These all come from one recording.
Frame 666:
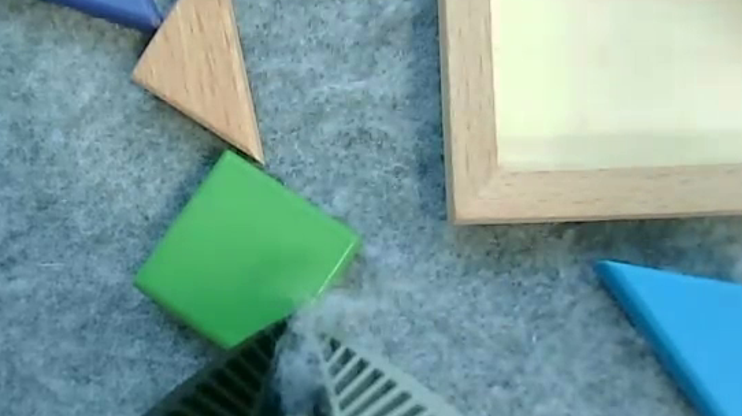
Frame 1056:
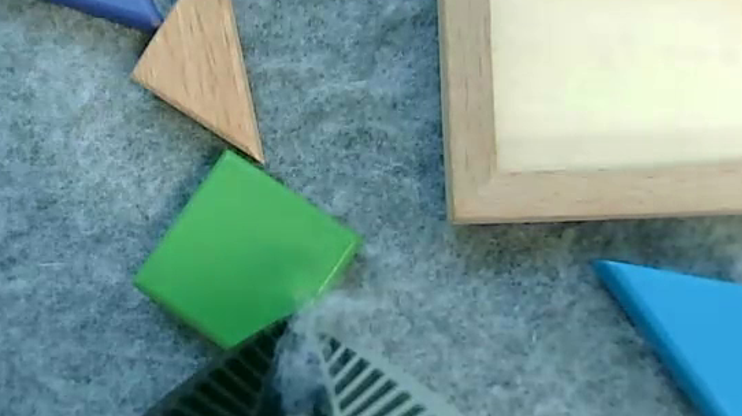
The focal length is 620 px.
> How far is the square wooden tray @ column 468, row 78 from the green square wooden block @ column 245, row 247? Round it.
6cm
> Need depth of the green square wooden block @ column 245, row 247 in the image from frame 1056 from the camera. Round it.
13cm
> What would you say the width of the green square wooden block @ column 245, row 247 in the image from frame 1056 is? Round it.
3cm
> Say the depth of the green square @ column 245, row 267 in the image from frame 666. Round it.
13cm
